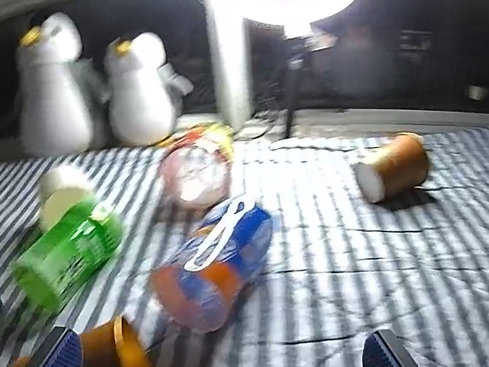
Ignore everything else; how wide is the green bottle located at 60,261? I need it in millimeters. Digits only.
62
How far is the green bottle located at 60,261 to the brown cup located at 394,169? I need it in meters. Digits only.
0.376
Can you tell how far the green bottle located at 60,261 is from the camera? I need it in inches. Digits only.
13.3
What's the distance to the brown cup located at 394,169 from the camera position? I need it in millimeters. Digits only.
431
